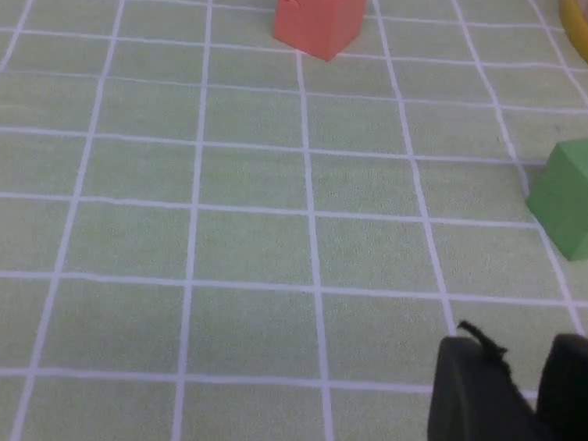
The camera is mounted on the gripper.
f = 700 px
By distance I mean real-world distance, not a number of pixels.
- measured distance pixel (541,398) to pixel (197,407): 0.132 m.
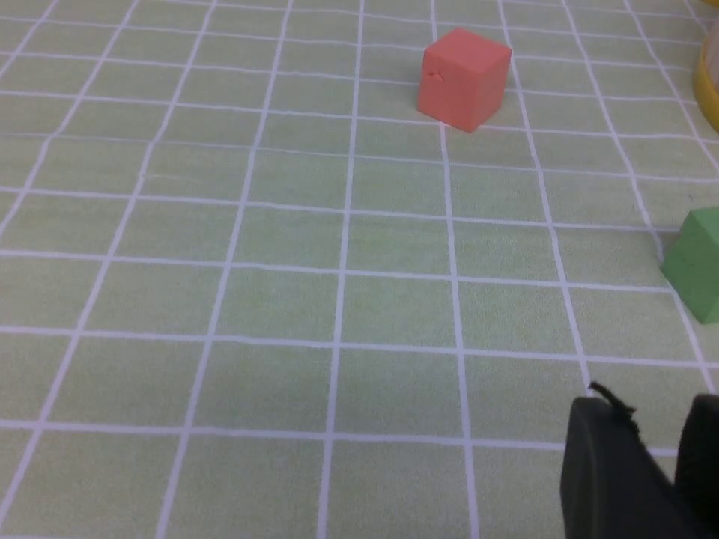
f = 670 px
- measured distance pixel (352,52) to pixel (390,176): 0.125 m.
